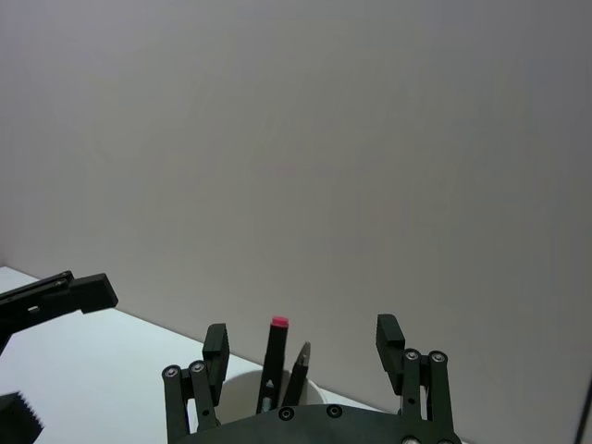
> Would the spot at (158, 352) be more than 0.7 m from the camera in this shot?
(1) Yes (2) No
2
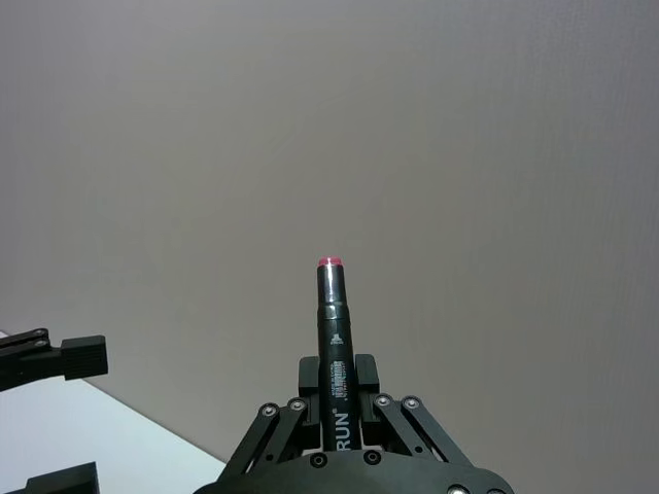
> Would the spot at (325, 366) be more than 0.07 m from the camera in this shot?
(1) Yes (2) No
1
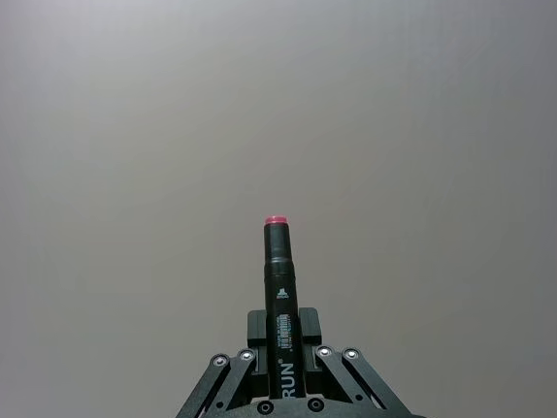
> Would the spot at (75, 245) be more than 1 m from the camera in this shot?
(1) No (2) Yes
1
